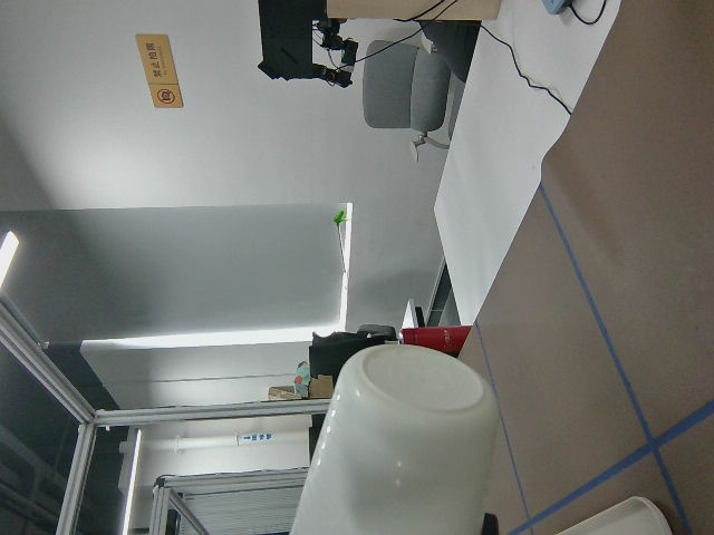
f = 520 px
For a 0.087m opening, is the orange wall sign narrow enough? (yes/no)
no
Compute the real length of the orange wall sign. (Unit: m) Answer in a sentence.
I'd say 0.4m.
